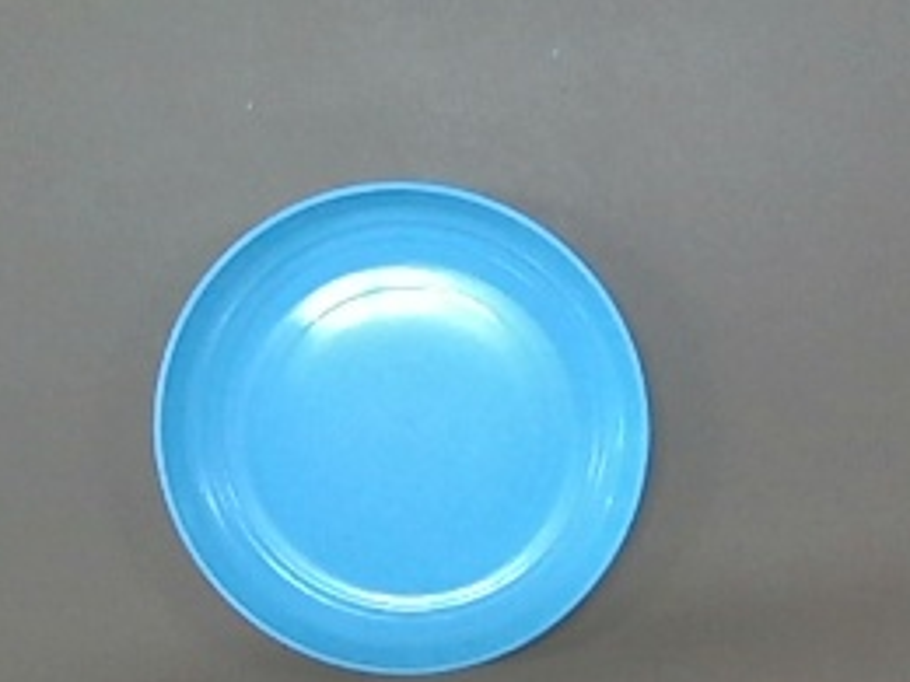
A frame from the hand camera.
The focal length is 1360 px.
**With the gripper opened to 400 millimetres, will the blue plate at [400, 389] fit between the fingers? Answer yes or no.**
Yes

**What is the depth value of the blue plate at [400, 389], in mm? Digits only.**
559

